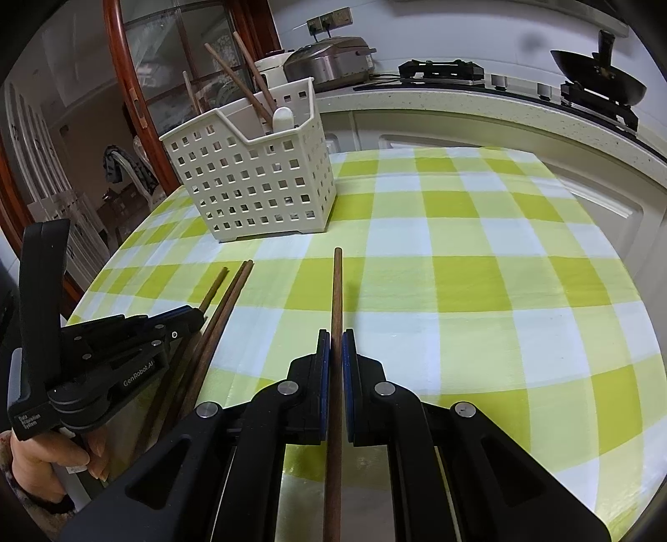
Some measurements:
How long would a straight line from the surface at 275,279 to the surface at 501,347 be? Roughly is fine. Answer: Around 186 millimetres
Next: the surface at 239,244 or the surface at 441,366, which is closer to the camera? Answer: The surface at 441,366
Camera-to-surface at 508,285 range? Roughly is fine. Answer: Around 165 millimetres
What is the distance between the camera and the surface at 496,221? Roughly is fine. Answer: Around 218 millimetres
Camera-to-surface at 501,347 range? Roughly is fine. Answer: Around 135 millimetres
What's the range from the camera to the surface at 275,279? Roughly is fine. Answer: Around 223 millimetres
